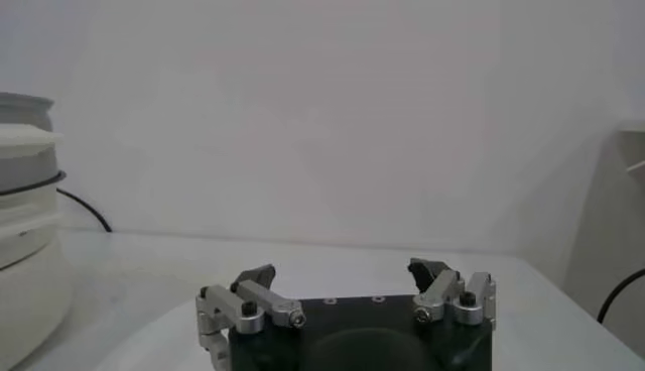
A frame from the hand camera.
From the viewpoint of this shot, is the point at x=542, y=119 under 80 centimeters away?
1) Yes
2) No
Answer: 1
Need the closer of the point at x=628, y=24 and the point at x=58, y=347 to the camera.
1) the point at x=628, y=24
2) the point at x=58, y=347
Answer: 2
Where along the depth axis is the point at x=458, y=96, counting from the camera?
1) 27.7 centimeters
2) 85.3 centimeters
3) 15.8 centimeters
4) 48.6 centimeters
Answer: 4
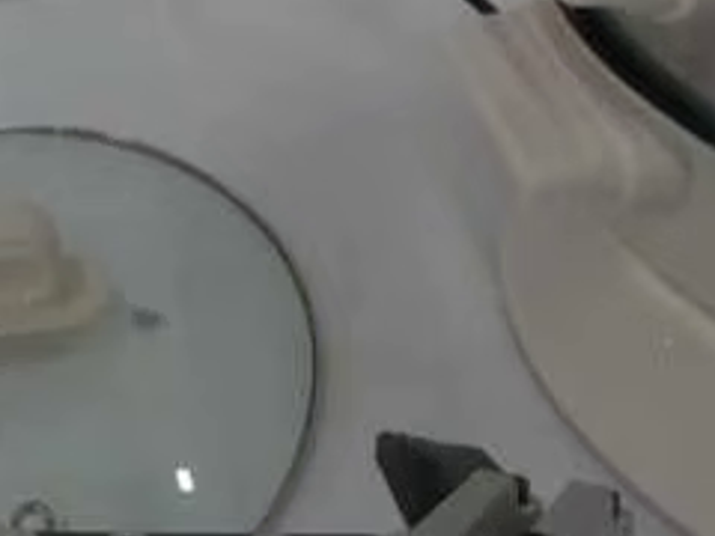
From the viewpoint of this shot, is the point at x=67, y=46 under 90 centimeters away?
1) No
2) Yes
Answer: 2
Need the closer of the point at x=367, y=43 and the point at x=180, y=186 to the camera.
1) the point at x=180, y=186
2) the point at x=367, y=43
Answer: 1
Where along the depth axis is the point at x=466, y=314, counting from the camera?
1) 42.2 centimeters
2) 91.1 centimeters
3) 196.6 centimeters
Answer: 1
